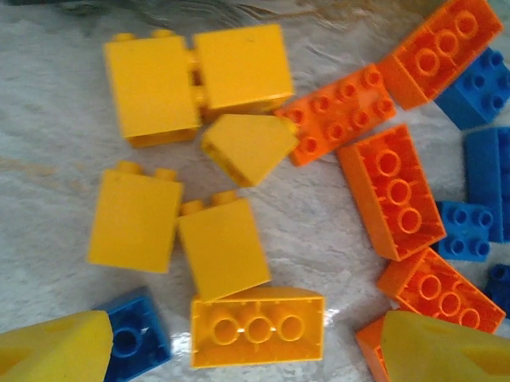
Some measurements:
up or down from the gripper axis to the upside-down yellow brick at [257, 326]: down
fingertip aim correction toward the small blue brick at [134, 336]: left: 5.0 cm / down: 4.6 cm
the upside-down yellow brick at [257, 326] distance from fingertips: 7.1 cm
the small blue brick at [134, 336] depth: 15.0 cm
